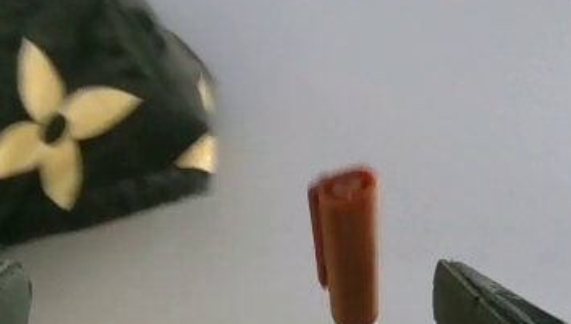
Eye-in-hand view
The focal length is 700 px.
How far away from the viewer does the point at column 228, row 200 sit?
84.0cm
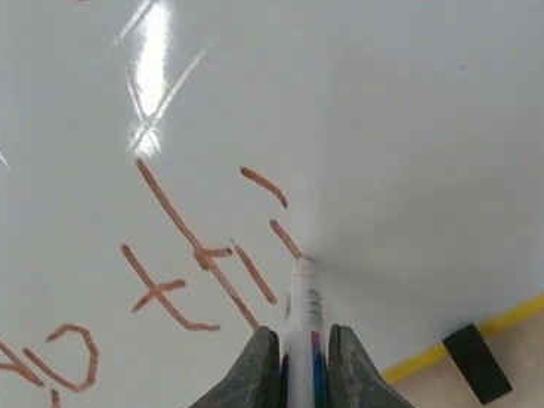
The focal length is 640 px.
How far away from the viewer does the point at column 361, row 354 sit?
12.0cm
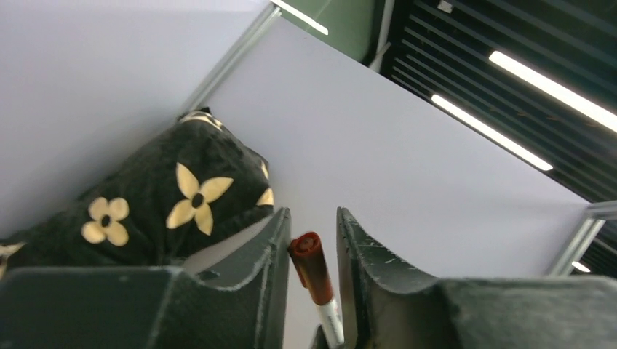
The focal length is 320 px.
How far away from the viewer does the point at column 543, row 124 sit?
240.6cm
